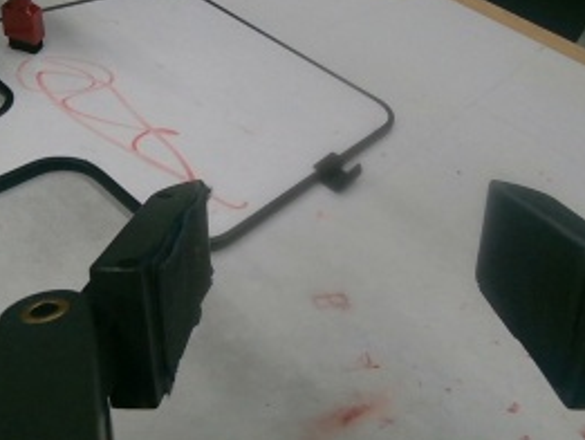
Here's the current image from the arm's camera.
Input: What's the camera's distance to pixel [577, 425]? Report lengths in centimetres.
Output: 17.4
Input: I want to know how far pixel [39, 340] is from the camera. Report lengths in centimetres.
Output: 6.3
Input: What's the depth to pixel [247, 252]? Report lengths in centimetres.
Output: 20.1
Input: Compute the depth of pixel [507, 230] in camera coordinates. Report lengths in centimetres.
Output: 9.2
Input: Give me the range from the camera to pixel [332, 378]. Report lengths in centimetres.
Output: 17.0
